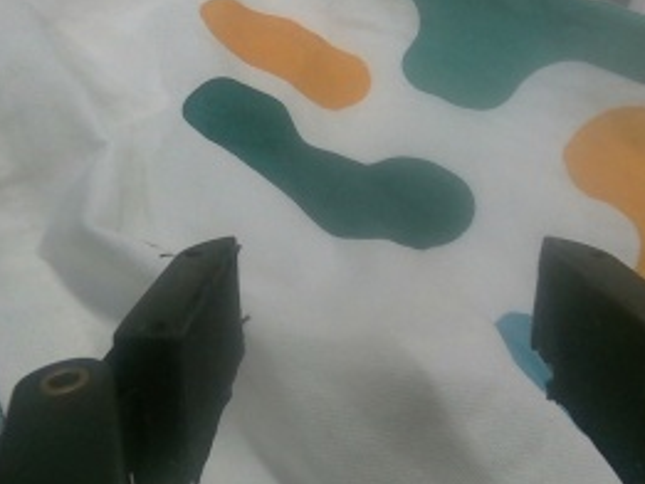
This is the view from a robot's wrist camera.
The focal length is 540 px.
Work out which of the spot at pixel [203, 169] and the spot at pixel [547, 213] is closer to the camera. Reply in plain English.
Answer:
Going with the spot at pixel [203, 169].
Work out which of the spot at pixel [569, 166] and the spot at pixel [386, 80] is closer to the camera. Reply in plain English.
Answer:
Going with the spot at pixel [569, 166].
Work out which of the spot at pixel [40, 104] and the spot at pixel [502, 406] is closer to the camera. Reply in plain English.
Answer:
Going with the spot at pixel [502, 406].
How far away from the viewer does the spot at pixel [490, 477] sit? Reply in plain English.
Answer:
It's roughly 12.7 centimetres from the lens.
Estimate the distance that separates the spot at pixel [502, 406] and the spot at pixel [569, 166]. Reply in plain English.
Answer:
13.7 centimetres
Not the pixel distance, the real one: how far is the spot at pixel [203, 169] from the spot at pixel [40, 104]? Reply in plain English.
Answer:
Around 6.4 centimetres.
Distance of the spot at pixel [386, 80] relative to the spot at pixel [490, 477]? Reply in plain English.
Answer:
Straight line: 20.5 centimetres.
